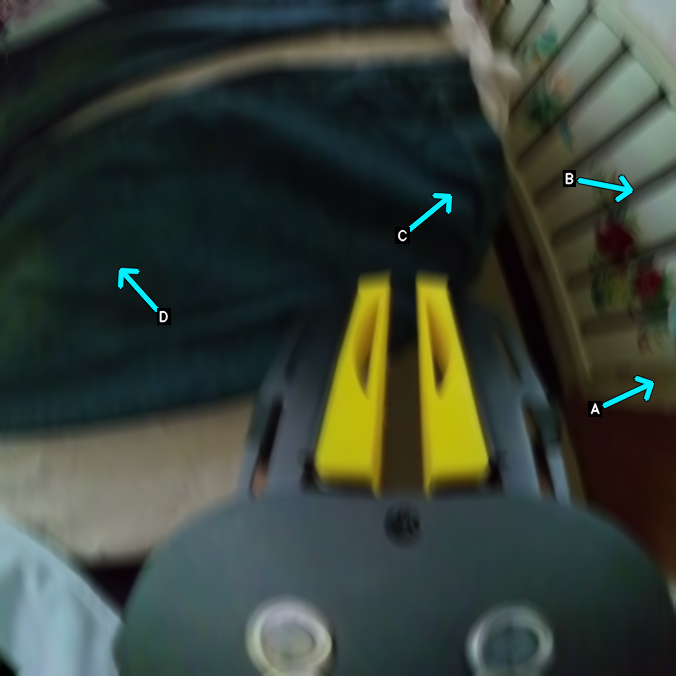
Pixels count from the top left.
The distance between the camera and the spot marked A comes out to 52.9cm.
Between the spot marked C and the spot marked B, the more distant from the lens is the spot marked B.
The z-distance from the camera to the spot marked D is 21.2cm.
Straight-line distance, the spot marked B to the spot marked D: 83.6cm.
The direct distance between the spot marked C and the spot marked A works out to 80.8cm.
